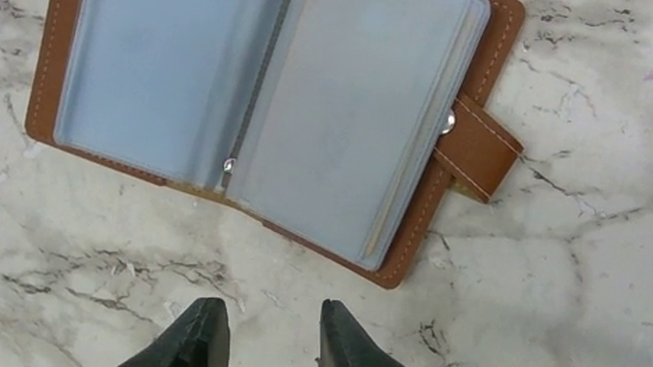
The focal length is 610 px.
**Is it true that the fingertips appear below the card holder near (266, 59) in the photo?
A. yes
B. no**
A. yes

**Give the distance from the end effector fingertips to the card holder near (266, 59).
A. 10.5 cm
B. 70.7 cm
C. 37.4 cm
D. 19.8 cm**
A. 10.5 cm

